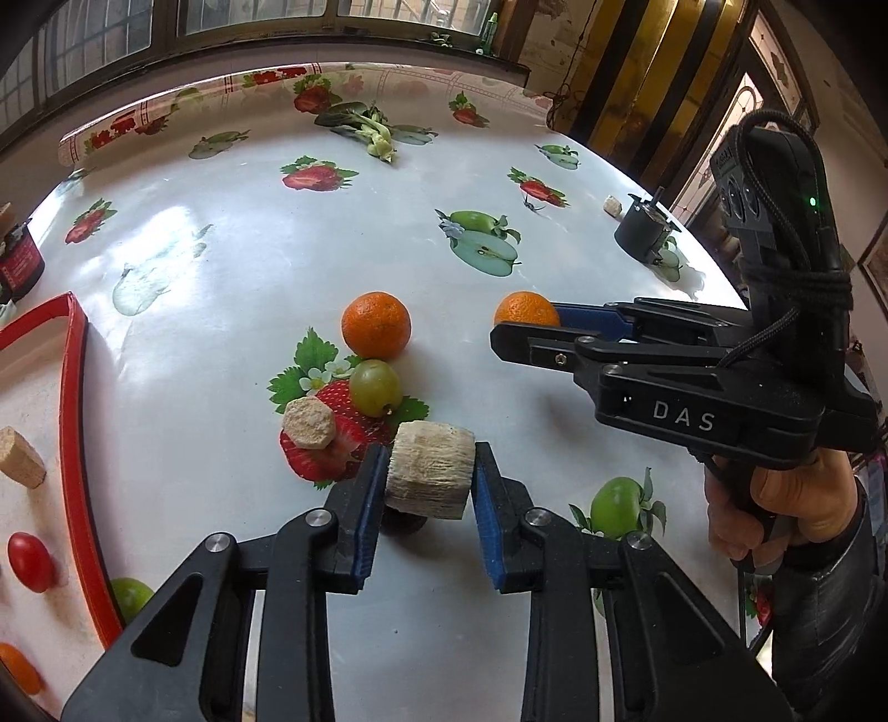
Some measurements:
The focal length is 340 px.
Query: Which direction in the image, down or up, should the green grape-like fruit at (376,389) be moved toward the leafy green vegetable?
Result: up
Query: Toward the small beige chunk, does the leafy green vegetable need to move up or down in the image?
Result: down
Query: Is the 1 centimeter finger gap wide enough to fit the green grape-like fruit at (376,389)? Answer yes or no.
Result: no
Query: is the small beige chunk closer to the camera than the leafy green vegetable or farther? one word please
Result: closer
Query: is the green grape-like fruit at (376,389) closer to the camera than the leafy green vegetable or farther? one word please
Result: closer
